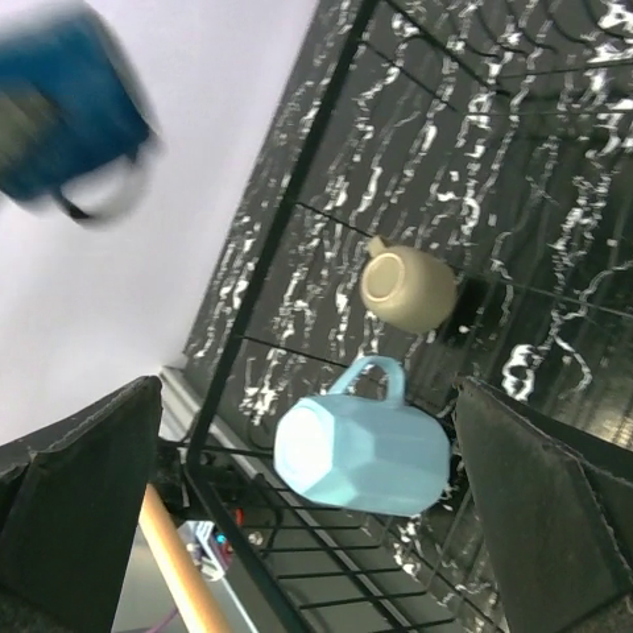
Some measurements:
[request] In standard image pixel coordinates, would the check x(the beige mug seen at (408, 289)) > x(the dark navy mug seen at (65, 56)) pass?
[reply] yes
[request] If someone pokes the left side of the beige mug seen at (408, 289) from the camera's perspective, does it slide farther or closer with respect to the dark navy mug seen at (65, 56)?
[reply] farther
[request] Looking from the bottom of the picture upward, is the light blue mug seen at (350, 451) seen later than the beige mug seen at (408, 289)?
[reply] no
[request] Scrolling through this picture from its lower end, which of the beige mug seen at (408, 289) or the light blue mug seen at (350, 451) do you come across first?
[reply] the light blue mug
